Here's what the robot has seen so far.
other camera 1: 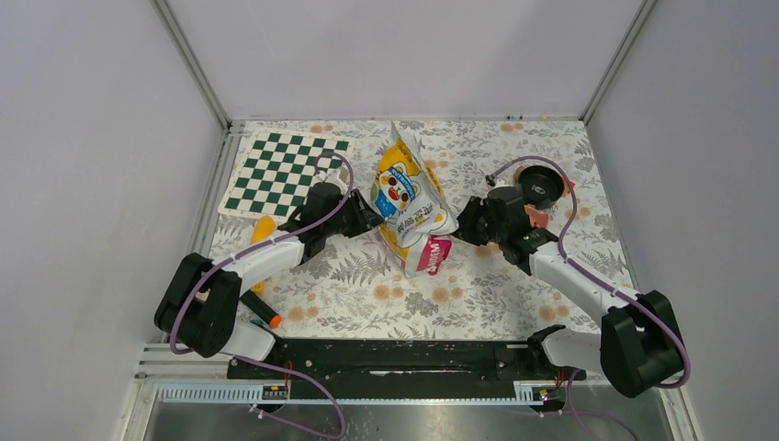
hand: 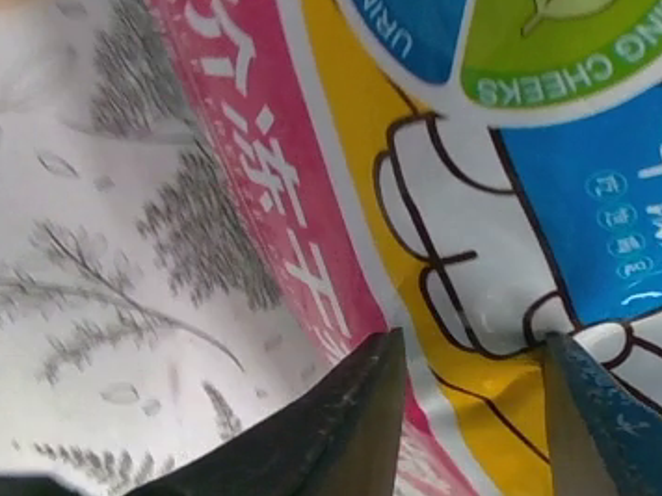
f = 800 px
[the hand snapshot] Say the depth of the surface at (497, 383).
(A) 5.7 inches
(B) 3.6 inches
(A) 5.7 inches
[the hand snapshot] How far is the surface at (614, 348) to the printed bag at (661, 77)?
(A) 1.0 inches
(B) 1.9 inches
(B) 1.9 inches
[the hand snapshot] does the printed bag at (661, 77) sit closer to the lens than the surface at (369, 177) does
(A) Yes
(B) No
(A) Yes
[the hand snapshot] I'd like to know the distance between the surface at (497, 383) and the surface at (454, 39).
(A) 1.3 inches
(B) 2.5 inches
(B) 2.5 inches
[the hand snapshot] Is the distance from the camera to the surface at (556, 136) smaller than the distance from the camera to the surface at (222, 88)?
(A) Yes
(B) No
(A) Yes
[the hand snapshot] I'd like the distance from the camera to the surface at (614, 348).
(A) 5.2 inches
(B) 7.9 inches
(A) 5.2 inches
